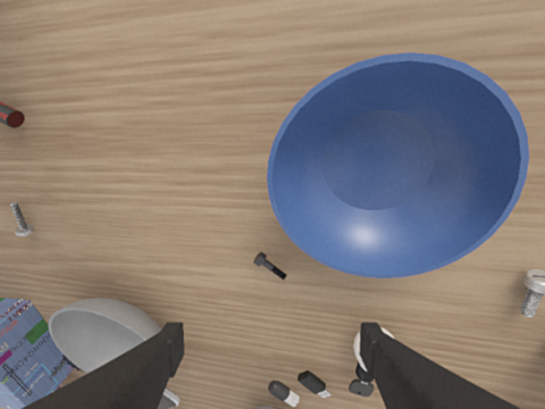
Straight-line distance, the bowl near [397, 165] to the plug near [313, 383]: 24.6 centimeters.
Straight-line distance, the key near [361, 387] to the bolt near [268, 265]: 17.9 centimeters.
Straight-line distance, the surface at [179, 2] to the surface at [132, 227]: 18.0 centimeters.
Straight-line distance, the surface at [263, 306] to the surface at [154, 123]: 18.4 centimeters.
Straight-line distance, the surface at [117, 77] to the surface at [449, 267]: 26.6 centimeters.
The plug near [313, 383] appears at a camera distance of 29.1 centimeters.
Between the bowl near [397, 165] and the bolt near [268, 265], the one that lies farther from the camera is the bolt.
